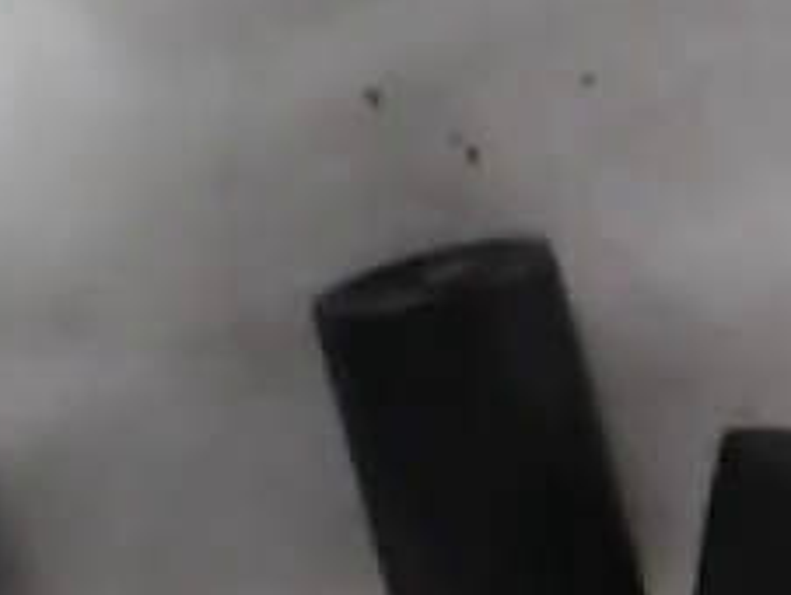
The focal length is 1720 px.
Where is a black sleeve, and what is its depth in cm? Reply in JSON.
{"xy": [495, 516], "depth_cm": 11.9}
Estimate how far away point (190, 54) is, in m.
0.136
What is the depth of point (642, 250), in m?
0.142
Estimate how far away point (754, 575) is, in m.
0.107
